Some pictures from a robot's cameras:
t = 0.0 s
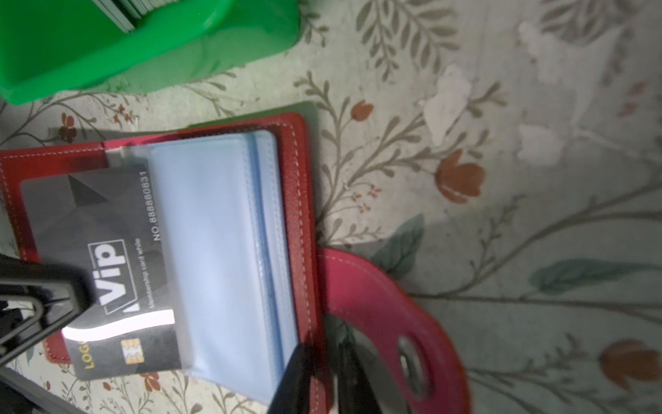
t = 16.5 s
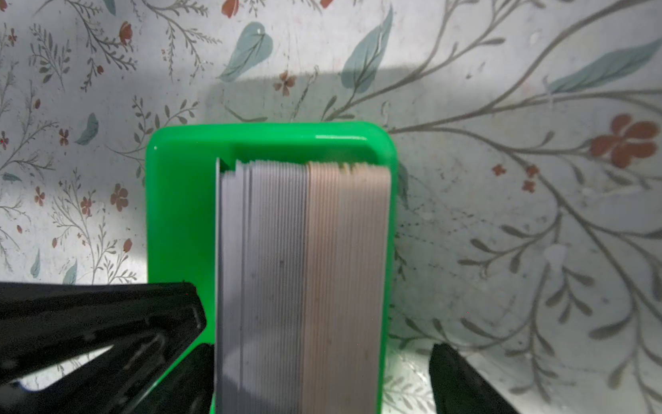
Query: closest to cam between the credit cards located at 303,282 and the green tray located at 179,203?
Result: The credit cards.
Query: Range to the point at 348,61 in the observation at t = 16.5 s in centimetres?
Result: ~11.4 cm.
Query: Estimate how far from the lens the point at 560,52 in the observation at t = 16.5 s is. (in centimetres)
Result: ~9.0 cm.
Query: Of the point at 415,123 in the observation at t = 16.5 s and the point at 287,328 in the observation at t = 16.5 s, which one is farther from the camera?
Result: The point at 415,123 in the observation at t = 16.5 s.
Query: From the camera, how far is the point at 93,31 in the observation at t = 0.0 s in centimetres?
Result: ~9.7 cm.
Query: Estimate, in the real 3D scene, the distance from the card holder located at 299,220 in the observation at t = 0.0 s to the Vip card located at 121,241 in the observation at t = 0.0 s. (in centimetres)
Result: ~7.8 cm.
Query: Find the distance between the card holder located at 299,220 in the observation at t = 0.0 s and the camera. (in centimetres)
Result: ~8.6 cm.
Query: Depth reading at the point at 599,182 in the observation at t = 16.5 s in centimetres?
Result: ~8.9 cm.
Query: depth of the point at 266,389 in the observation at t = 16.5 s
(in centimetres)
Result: ~8.4 cm.
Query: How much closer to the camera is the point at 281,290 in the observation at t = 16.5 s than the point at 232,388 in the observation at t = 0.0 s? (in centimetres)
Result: 2.7 cm.
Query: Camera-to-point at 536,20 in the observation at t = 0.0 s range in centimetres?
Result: ~6.2 cm.
